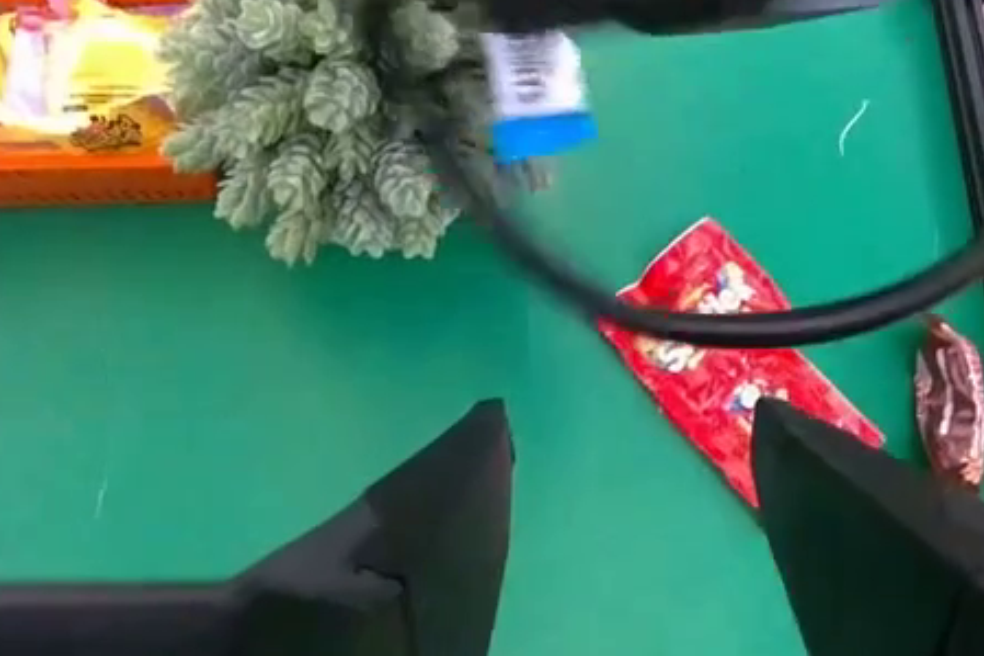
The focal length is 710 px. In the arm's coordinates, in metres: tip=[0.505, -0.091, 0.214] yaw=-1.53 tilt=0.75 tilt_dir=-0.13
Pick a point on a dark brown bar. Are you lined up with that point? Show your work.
Dark brown bar: at (950, 398)
Spot straight below the gripper: (510, 540)
Gap right in the picture ≈ 0.204 m
Gap up in the picture ≈ 0.065 m
Picture right, in the arm's axes = (cos(yaw), sin(yaw)) = (cos(-1.53), sin(-1.53)) = (0.041, -0.999)
Picture up, in the arm's axes = (-sin(yaw), cos(yaw)) = (0.999, 0.041)
Move = gap right × picture right + gap up × picture up = 0.204 × (0.041, -0.999) + 0.065 × (0.999, 0.041) = (0.073, -0.201) m
Target = tip + move = (0.505, -0.091) + (0.073, -0.201) = (0.578, -0.292) m
Length of the move = √(0.073² + (-0.201)²) = 0.214 m
Lined up (within 0.02 m)? 0.214 ≥ 0.02, so no
